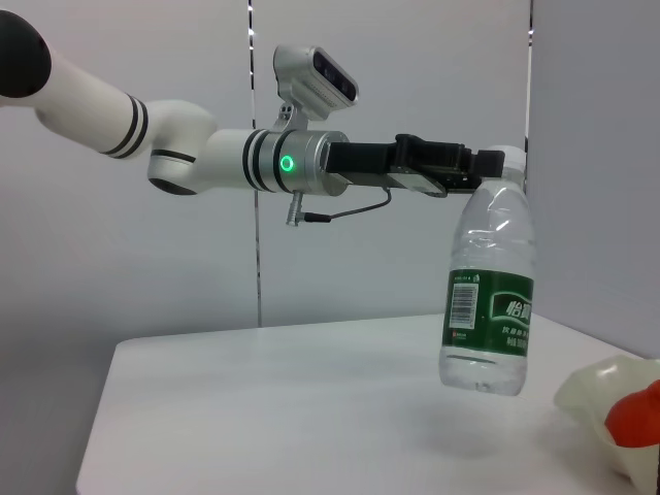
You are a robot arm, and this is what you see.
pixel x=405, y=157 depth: 0.465 m
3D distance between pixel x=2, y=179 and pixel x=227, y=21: 0.350 m
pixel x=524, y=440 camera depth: 0.516 m
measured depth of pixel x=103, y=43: 0.798 m
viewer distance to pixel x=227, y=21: 0.828 m
